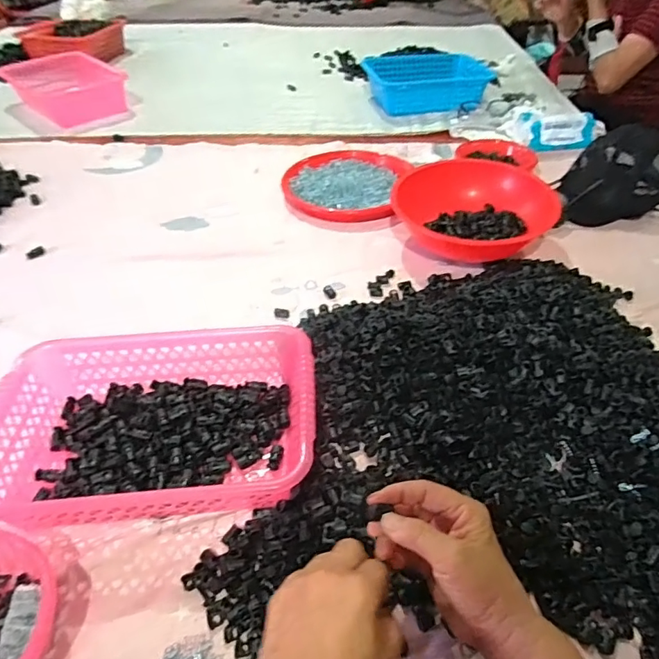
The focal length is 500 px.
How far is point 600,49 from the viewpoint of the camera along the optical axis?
1.37 metres

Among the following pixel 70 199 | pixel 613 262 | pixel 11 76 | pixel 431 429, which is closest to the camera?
pixel 431 429

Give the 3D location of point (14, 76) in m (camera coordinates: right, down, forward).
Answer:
(-0.762, -0.603, 1.373)

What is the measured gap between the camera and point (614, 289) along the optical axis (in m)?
0.70

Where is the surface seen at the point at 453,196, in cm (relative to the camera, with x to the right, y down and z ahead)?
(20.6, -21.2, 83.4)

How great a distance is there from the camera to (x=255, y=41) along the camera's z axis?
70.85 inches

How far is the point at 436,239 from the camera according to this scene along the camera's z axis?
754 millimetres

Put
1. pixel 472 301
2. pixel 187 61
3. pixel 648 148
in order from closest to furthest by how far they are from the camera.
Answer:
pixel 472 301 < pixel 648 148 < pixel 187 61

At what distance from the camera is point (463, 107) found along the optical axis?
1.29 m

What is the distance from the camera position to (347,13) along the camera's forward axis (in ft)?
7.21

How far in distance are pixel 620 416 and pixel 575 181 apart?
22.26 inches

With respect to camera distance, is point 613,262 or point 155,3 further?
point 155,3

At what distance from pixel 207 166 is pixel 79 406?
0.66 m

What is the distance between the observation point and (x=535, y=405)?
20.00 inches

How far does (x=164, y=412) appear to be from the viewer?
21.10 inches

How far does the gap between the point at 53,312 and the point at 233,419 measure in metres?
0.38

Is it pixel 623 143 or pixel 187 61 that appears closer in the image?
pixel 623 143

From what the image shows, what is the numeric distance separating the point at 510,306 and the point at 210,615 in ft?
1.52

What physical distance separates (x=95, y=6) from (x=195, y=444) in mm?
2149

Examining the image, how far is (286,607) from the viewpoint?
0.983 ft

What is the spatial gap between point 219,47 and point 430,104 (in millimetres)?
823

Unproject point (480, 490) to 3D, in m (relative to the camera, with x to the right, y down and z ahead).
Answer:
(0.141, 0.152, 0.440)

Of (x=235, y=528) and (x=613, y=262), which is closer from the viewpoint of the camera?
(x=235, y=528)
